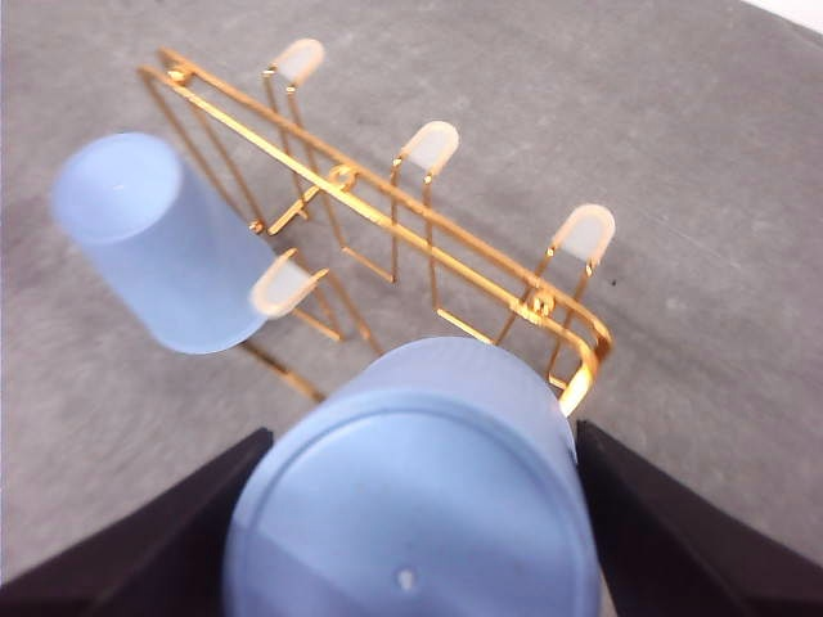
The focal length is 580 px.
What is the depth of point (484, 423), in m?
0.086
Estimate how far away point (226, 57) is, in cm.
48.0
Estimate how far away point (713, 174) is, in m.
0.414
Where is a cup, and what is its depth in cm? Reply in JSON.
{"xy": [161, 246], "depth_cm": 25.4}
